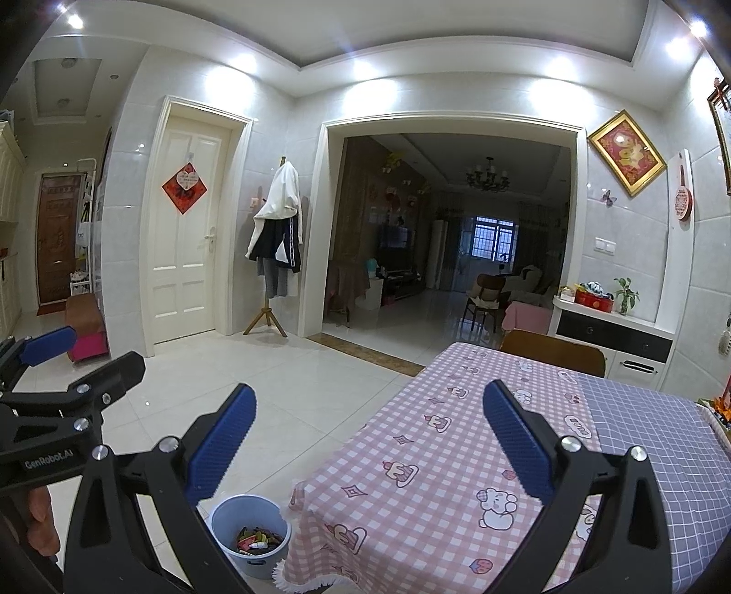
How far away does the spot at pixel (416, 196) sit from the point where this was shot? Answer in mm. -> 5213 millimeters.
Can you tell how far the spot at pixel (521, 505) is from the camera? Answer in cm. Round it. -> 28 centimeters.
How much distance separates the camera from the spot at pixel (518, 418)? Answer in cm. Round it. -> 9 centimeters.
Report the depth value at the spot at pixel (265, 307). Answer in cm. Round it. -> 265 centimeters.
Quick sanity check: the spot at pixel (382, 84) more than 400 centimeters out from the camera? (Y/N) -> N.
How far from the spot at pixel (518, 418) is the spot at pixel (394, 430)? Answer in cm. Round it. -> 40 centimeters.
